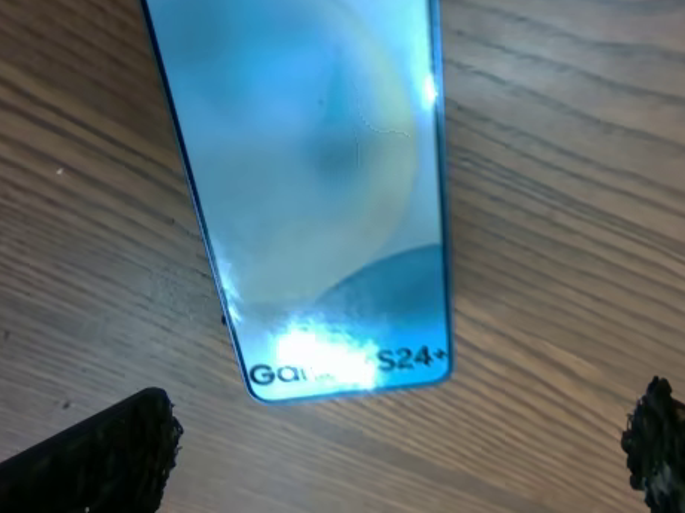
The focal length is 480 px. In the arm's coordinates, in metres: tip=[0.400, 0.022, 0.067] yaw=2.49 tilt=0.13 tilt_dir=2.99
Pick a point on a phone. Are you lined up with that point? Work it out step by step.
Phone: at (299, 57)
Spot straight below the gripper: (387, 276)
Offset right in the picture ≈ -0.022 m
Offset up in the picture ≈ 0.065 m
Picture right, in the arm's axes = (cos(yaw), sin(yaw)) = (cos(2.49), sin(2.49)) = (-0.795, 0.606)
Picture up, in the arm's axes = (-sin(yaw), cos(yaw)) = (-0.606, -0.795)
Move = offset right × picture right + offset up × picture up = -0.022 × (-0.795, 0.606) + 0.065 × (-0.606, -0.795) = (-0.022, -0.065) m
Goal = tip + move = (0.400, 0.022) + (-0.022, -0.065) = (0.378, -0.043) m
Distance to move = √((-0.022)² + (-0.065)²) = 0.069 m
Lined up (within 0.02 m)? 0.069 ≥ 0.02, so no
